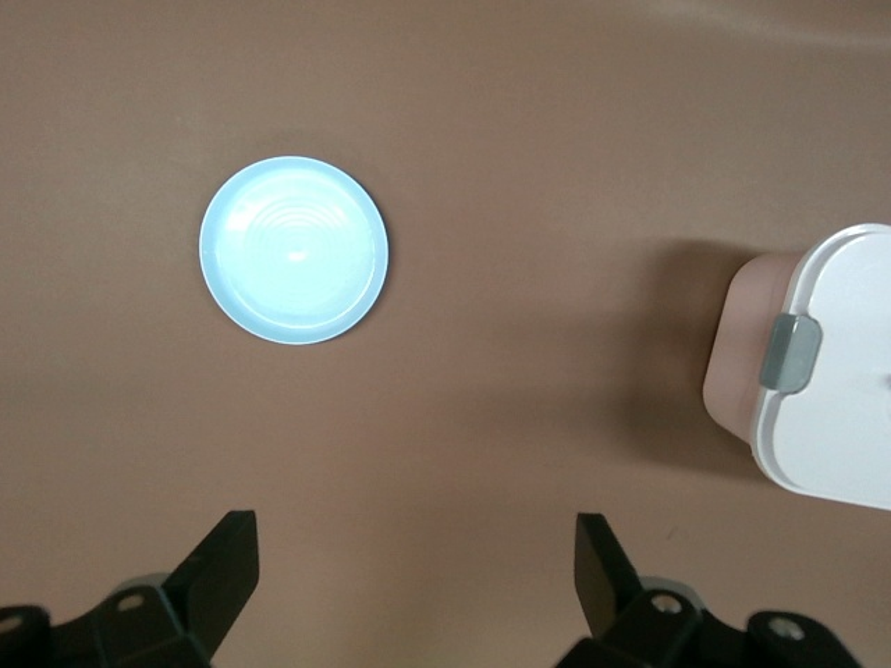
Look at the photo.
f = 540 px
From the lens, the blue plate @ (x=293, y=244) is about 54.5 centimetres away.
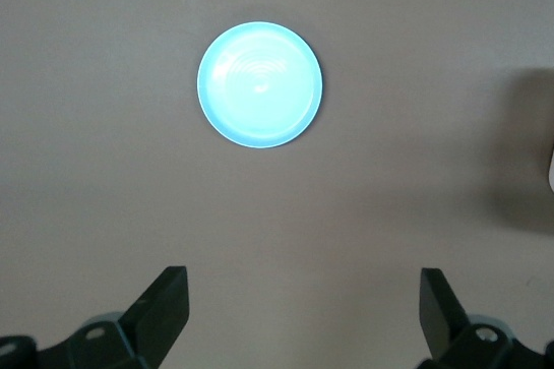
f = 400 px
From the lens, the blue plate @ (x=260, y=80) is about 59.2 centimetres away.
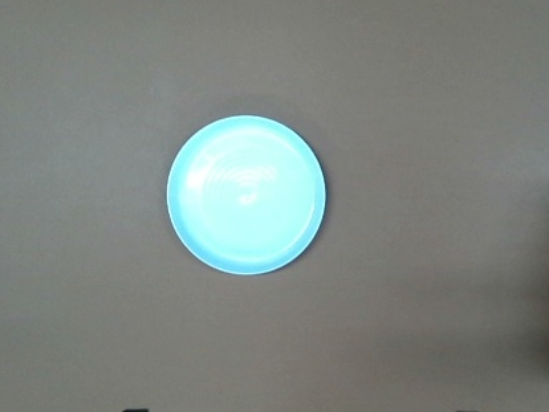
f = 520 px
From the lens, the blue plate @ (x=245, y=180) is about 60.9 centimetres away.
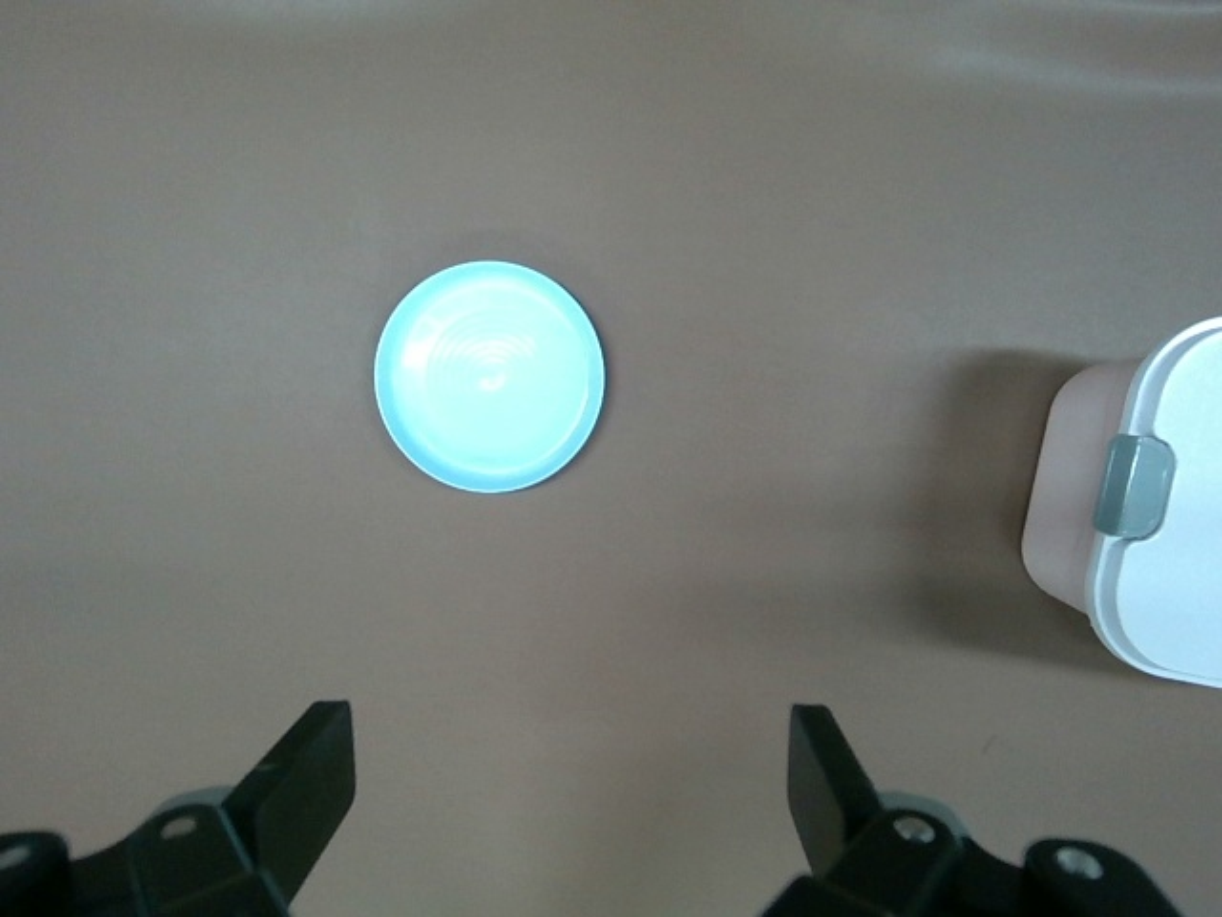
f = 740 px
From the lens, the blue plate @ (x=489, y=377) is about 60.6 centimetres away.
